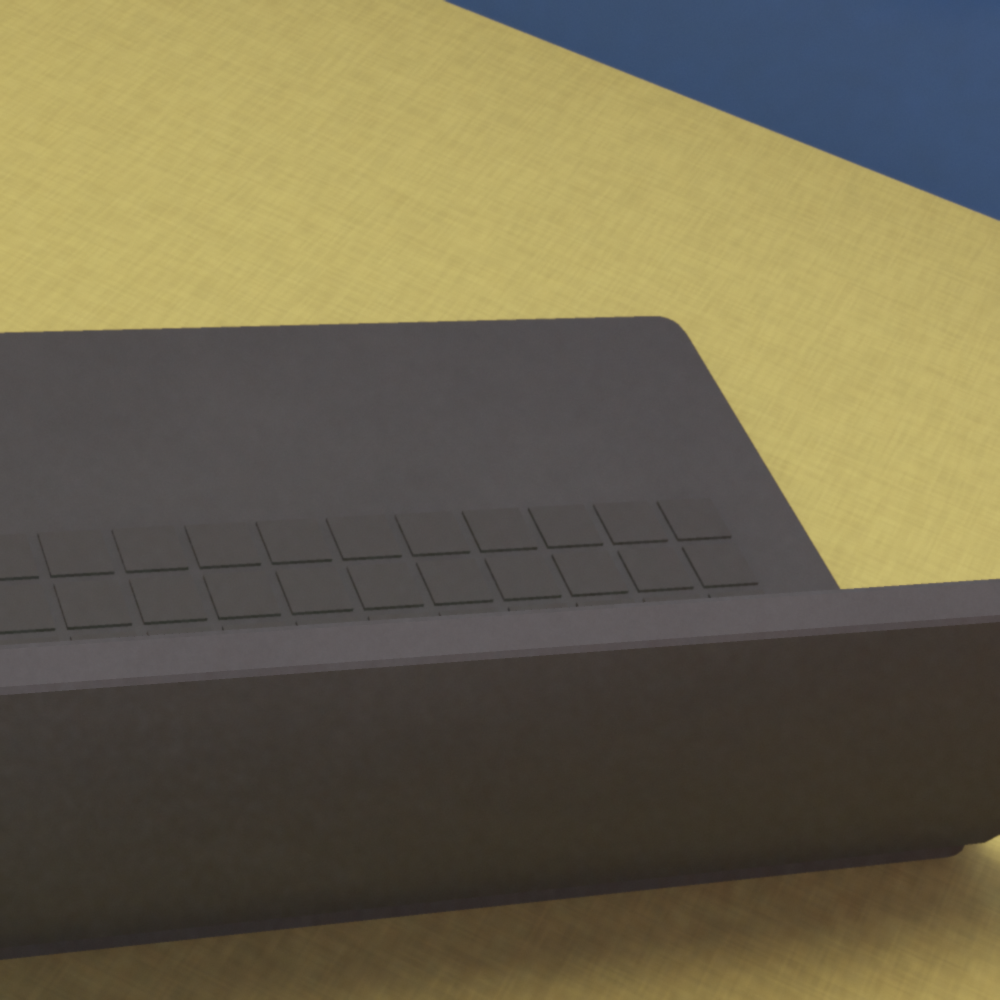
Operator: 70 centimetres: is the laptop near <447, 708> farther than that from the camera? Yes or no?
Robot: no
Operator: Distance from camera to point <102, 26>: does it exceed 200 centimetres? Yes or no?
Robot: no
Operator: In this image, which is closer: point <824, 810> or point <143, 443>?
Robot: point <824, 810>
